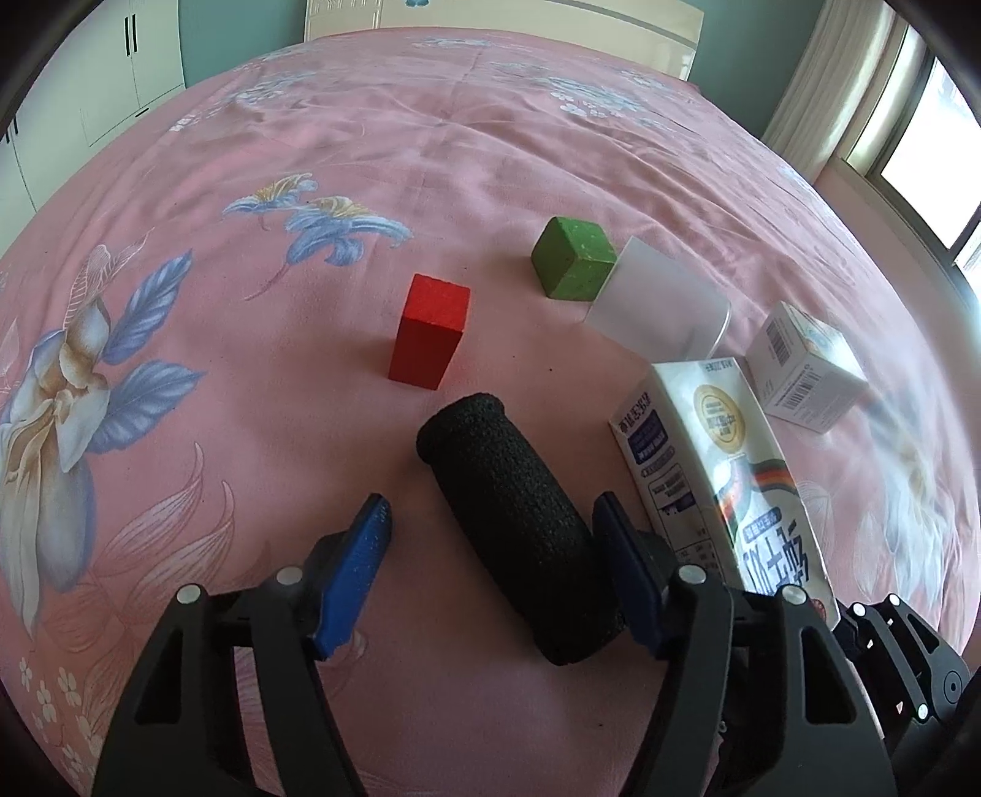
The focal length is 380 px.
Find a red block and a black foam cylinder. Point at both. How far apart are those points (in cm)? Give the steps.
Red block: pixel (428, 331), depth ≈ 11.6 cm
Black foam cylinder: pixel (522, 533), depth ≈ 9.7 cm
Offset in the image plane ≈ 6.4 cm
Depth offset = 11.6 - 9.7 = 1.9 cm
Total distance = √(offset in the image plane² + depth offset²) = √(6.4² + 1.9²) = 6.7 cm
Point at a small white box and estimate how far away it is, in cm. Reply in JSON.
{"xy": [804, 374], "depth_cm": 13.2}
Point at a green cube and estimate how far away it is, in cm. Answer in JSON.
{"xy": [569, 258], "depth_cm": 15.7}
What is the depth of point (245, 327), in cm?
13.6
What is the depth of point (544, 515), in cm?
9.9
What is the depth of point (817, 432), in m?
0.153
